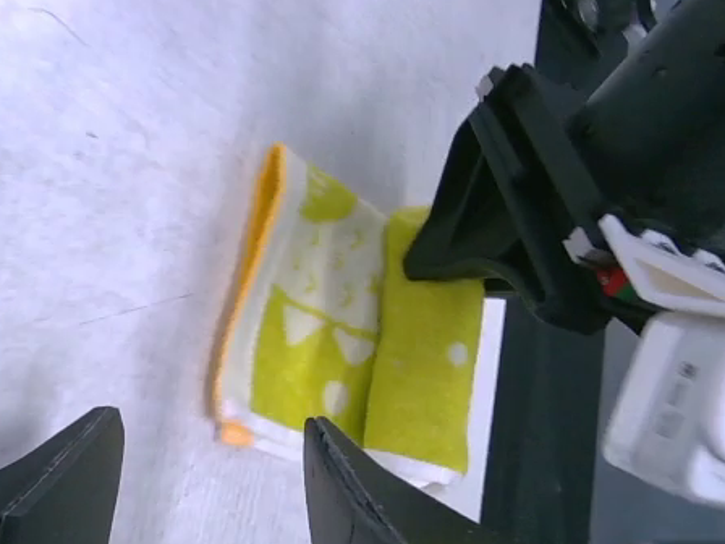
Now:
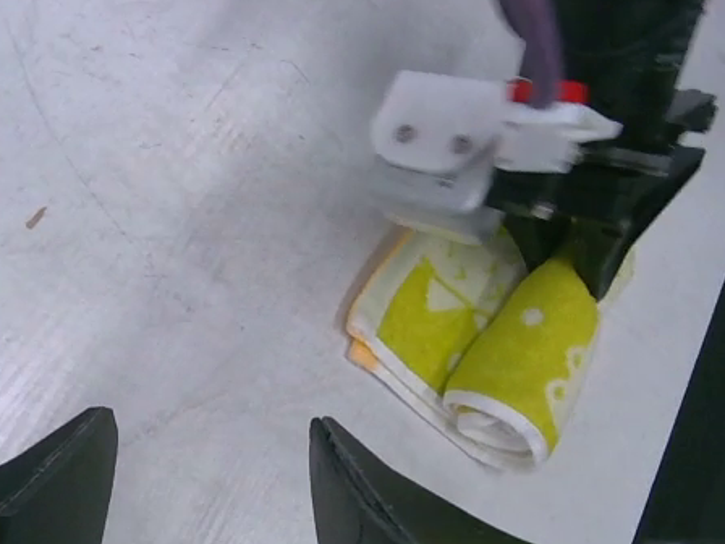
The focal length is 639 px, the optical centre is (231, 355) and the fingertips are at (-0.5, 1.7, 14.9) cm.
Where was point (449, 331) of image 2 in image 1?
[321, 364]
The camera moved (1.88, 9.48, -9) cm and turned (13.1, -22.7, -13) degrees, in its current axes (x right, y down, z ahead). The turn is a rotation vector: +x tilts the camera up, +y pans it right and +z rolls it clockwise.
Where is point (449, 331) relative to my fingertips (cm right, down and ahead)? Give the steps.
Same point in image 1: (321, 364)
Lens distortion: small
Without the rotation = (321, 364) rotated by (-13.1, 22.7, 13) degrees = (594, 584)
Disparity in y = 584 - 331 = 253 px
Pixels from centre = 584 - 355 = 229 px
Depth = (focal length * move down - pixels from centre * move ahead) / disparity = (639 * 9.48 - 229 * (-9)) / 253 = (6057.72 - (-2061)) / 253 = 8118.72 / 253 = 32.1 cm
Right of the camera = (x - centre x) * depth / focal length = (449 - 231) * 32.1 / 639 = 11.0 cm
Down from the camera = (y - centre y) * depth / focal length = (331 - 355) * 32.1 / 639 = -1.2 cm
From the fingertips = (right, down, depth) - fingertips = (11.0, -1.2, 32.1) - (-0.5, 1.7, 14.9) = (11.5, -2.9, 17.2) cm
Between the fingers? no
